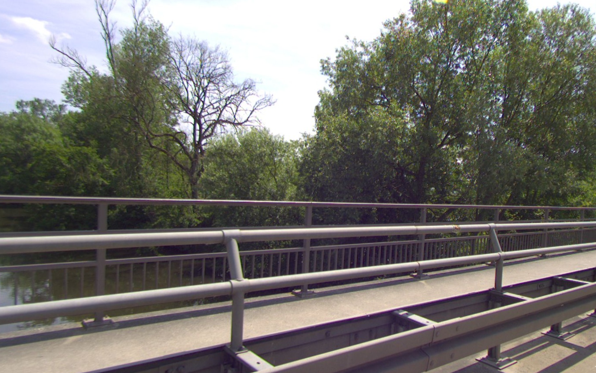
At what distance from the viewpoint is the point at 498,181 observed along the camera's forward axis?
19.6m

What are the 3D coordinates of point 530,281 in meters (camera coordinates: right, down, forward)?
(4.03, 1.57, 7.11)

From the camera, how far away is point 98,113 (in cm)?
4720

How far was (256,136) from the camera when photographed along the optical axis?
26.8 m

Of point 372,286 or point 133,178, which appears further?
point 133,178

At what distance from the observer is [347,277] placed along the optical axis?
30345 millimetres

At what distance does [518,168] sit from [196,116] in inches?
1317

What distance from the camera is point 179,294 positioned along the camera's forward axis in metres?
47.3

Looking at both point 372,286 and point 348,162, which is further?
point 372,286

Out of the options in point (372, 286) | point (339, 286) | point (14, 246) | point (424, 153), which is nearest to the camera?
point (14, 246)

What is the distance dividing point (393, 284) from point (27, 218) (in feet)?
179

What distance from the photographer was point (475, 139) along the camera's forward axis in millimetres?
17773

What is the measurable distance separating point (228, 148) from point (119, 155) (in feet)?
68.6

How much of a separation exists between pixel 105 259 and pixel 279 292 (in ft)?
90.9

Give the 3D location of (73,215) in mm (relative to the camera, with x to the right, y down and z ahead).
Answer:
(-30027, 3846, 60504)

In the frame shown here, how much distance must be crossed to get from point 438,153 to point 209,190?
13755mm

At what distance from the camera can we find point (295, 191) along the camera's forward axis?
2693 cm

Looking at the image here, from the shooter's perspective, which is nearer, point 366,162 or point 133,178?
point 366,162

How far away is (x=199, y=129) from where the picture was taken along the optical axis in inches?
1762

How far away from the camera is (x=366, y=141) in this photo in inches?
726

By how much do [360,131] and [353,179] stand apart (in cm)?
448

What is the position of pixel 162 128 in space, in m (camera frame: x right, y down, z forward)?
(-15.25, -6.23, 50.80)

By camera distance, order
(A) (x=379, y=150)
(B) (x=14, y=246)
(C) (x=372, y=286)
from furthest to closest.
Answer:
(C) (x=372, y=286), (A) (x=379, y=150), (B) (x=14, y=246)
